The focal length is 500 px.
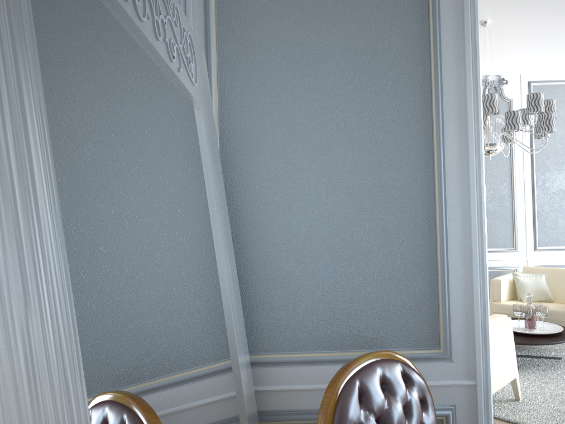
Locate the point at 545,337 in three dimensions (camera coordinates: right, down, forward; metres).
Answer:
(2.01, 0.96, 3.81)

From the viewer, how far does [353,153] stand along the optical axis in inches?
67.5

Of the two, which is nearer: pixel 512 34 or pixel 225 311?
pixel 225 311

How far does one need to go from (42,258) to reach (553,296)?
209 inches

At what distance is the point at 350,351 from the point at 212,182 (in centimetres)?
78

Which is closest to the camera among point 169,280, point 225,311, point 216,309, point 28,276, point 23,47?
point 28,276

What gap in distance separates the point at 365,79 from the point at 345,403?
1.05m

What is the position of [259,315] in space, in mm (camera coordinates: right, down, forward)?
(-78, 357, 1719)

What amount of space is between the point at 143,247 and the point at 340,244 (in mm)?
1112

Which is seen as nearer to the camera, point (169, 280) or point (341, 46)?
point (169, 280)

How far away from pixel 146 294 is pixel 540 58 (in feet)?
18.1

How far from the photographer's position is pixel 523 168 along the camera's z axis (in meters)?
5.36

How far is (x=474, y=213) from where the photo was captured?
171 centimetres

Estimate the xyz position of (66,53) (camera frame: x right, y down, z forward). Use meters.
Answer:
(-0.22, -0.16, 0.50)

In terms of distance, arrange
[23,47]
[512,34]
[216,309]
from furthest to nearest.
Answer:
1. [512,34]
2. [216,309]
3. [23,47]

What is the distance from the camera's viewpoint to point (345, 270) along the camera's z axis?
5.63 ft

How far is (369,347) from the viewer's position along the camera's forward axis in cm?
172

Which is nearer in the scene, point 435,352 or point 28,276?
point 28,276

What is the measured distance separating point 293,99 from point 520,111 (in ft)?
8.09

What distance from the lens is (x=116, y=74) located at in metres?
0.67

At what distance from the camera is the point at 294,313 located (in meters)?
1.72

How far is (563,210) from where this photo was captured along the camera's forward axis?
211 inches

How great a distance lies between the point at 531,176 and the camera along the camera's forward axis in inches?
211
